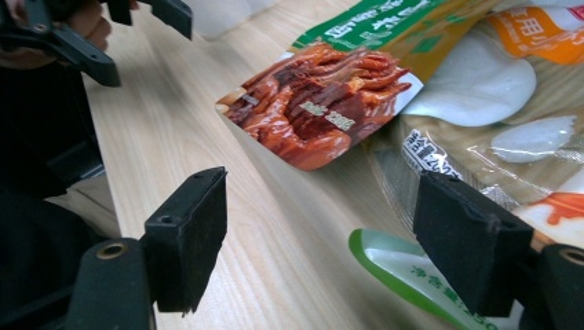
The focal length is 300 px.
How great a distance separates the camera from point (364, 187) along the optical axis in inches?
6.93

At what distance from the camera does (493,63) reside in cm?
16.2

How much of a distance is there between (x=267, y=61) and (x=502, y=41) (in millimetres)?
178

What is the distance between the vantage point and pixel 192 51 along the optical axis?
1.051ft

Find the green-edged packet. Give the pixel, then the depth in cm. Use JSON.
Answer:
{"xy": [405, 270], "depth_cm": 11.7}

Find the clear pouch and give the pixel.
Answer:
(430, 154)

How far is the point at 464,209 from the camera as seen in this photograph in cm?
7.4

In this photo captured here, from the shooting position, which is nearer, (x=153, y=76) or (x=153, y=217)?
(x=153, y=217)

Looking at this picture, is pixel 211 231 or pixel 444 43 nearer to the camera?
pixel 211 231

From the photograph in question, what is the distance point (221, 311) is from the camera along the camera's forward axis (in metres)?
0.156

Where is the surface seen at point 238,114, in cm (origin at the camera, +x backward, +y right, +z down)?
(-22.7, -4.0, -3.8)

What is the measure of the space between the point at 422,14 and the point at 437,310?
19.5cm

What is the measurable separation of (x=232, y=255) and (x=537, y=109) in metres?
0.167

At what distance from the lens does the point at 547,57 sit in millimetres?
151

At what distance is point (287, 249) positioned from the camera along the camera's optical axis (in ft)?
0.546

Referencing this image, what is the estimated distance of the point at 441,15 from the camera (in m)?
0.196

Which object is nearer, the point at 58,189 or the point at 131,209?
the point at 131,209

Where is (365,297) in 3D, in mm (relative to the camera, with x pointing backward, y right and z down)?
(-142, 35, 63)

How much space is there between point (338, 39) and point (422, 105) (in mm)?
121
